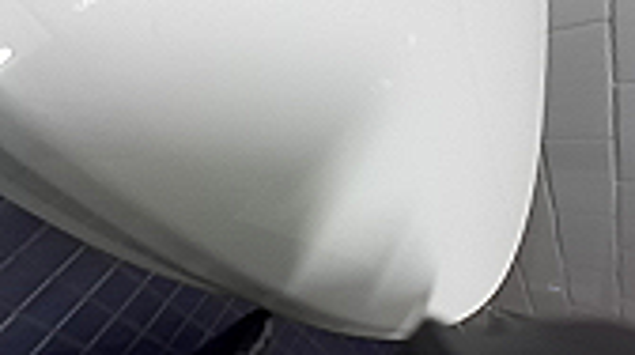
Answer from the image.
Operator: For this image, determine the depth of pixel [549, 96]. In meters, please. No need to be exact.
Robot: 0.44 m
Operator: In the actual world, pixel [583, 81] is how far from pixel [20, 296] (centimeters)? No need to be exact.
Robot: 74 cm
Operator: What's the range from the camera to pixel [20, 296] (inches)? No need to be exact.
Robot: 17 in
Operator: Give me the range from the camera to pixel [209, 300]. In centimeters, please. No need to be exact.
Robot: 61 cm
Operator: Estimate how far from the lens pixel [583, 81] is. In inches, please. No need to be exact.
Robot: 16 in
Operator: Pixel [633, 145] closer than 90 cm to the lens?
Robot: Yes
